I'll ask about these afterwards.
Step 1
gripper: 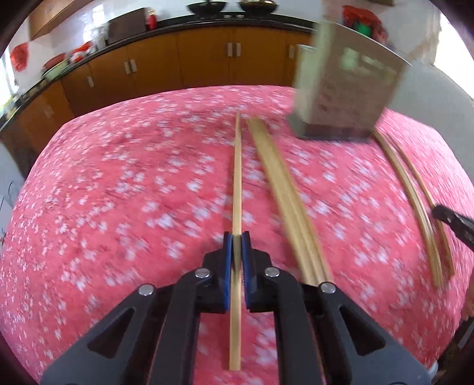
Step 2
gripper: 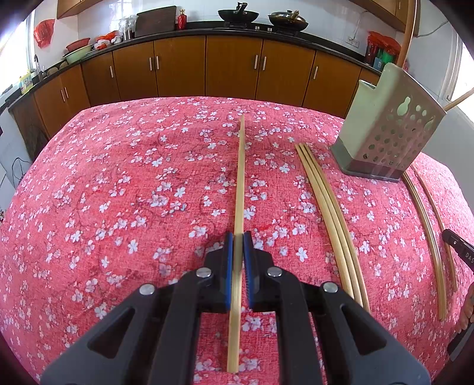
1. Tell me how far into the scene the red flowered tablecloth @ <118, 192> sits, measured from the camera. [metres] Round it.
~0.14 meters
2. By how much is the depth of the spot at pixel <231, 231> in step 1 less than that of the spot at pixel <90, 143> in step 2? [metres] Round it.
0.05 meters
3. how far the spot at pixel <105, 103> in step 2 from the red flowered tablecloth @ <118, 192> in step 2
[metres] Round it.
~1.69 meters
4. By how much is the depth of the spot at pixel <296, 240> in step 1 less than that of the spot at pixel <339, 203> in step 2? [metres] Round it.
0.03 meters
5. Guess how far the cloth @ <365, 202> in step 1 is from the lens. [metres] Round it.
~0.15 meters
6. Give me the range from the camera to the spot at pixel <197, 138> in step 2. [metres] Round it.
~0.20 meters
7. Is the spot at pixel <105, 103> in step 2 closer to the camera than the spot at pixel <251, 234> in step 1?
no
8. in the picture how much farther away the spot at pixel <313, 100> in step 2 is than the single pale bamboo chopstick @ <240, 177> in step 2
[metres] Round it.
~1.03 meters
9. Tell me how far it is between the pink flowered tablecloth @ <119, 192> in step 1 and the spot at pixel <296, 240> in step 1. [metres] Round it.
~0.16 meters
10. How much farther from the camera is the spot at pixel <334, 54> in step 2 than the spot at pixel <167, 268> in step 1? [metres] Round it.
0.76 meters
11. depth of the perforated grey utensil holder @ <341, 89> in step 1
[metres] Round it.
~0.14 meters
